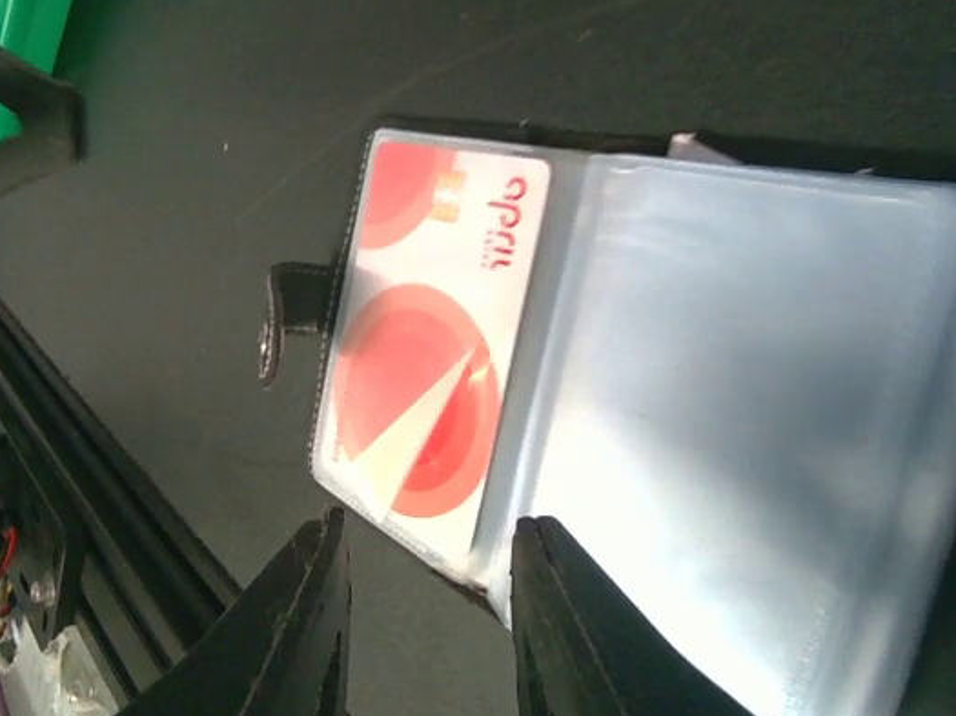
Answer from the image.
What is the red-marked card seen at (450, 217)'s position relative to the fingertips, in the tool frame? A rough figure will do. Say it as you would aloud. Right: five millimetres, up: twenty millimetres, forward: eighty-one millimetres
